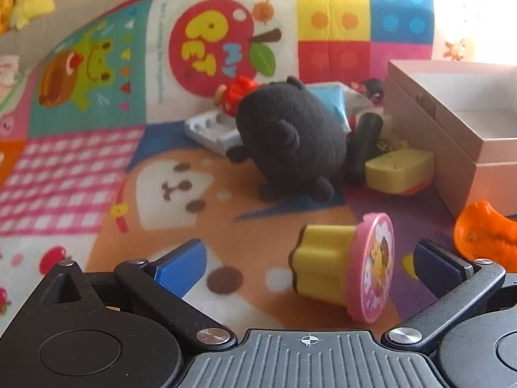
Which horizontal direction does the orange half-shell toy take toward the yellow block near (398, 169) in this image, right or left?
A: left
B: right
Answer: A: left
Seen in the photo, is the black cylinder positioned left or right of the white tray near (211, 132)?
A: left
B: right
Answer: B: right
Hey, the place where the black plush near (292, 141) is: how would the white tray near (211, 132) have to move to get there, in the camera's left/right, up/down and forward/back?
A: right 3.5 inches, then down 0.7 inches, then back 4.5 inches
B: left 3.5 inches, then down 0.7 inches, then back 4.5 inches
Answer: A: right 3.5 inches, then down 0.7 inches, then back 4.5 inches
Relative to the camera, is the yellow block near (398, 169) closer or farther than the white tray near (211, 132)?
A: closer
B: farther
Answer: A: closer
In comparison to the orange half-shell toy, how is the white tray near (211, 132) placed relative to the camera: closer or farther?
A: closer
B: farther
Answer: B: farther
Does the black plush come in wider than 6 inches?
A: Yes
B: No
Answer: B: No
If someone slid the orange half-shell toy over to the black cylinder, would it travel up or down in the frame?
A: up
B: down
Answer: A: up
